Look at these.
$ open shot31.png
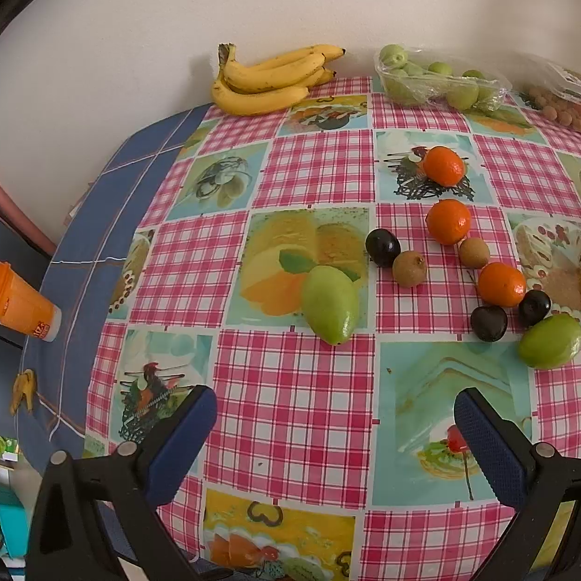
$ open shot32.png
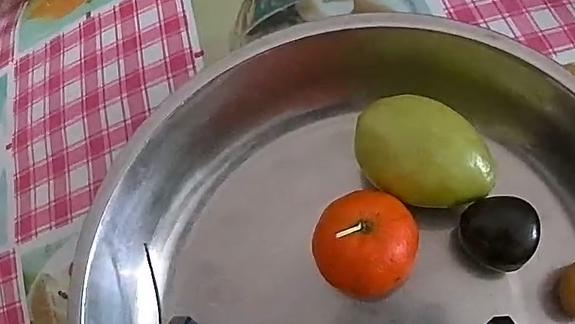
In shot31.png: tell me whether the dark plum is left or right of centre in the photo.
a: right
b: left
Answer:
a: right
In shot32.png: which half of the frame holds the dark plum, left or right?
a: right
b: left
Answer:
a: right
